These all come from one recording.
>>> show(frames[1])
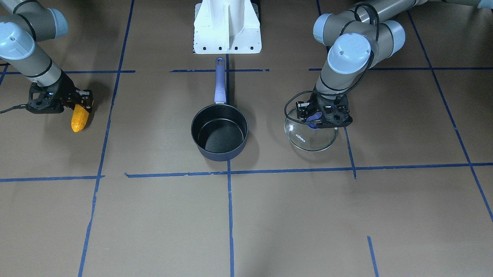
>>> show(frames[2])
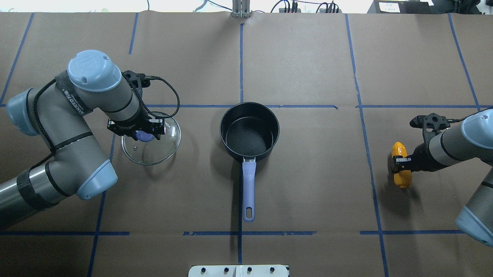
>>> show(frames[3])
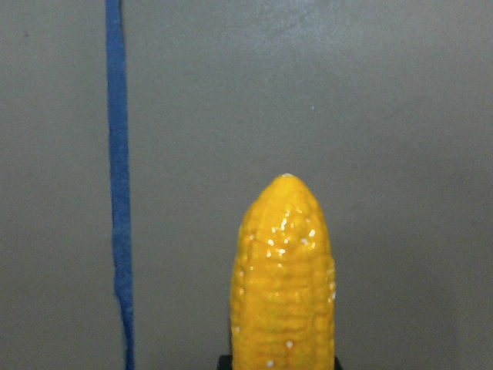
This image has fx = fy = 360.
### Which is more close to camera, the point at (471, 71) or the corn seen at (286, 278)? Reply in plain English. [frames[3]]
Of the point at (471, 71) and the corn seen at (286, 278), the lower depth value goes to the corn seen at (286, 278).

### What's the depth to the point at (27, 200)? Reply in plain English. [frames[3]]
The point at (27, 200) appears at a camera distance of 18.1 cm.

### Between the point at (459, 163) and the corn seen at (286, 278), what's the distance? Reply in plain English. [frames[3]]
Measured point to point, the point at (459, 163) and the corn seen at (286, 278) are 11.1 cm apart.

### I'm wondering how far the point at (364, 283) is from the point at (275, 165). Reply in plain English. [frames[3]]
The point at (275, 165) and the point at (364, 283) are 7.2 cm apart.

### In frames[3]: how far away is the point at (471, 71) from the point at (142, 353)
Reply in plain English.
The actual distance between the point at (142, 353) and the point at (471, 71) is close to 21.3 cm.

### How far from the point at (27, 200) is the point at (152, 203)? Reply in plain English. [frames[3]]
The point at (152, 203) and the point at (27, 200) are 6.5 cm apart.

